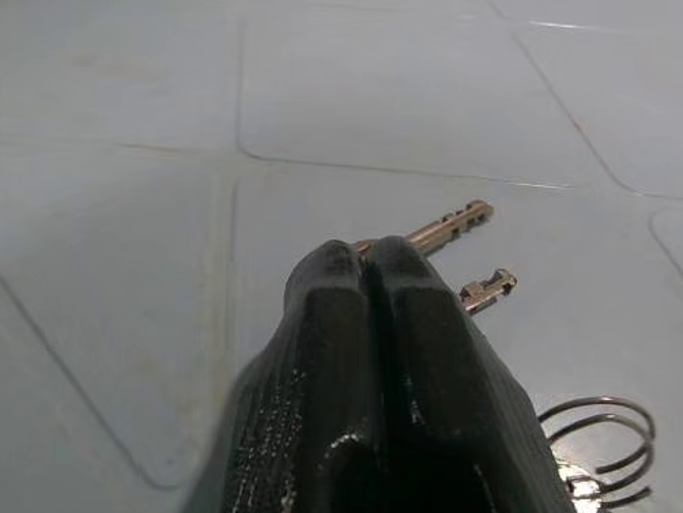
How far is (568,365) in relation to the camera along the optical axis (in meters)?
0.112

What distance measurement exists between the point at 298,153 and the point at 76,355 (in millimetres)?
76

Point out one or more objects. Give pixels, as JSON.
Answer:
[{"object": "wire ring", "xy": [600, 438]}]

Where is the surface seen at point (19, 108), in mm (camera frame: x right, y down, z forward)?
(-91, -42, 148)

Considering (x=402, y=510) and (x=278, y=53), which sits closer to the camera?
(x=402, y=510)

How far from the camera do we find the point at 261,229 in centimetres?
12.8

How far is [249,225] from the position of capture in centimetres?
12.8

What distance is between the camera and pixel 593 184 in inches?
6.09

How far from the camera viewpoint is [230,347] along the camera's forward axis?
0.106 metres

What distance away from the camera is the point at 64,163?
13.5 cm

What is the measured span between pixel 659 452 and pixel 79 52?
7.32 inches

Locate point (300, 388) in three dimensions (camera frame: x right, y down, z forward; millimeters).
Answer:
(-5, 14, 61)

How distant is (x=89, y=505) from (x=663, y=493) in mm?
93

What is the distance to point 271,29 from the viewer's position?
195 mm

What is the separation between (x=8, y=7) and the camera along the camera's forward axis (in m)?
0.188

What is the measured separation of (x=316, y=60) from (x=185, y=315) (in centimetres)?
10.9

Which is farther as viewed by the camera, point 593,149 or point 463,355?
point 593,149

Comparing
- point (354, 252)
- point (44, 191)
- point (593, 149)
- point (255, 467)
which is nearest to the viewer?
point (255, 467)
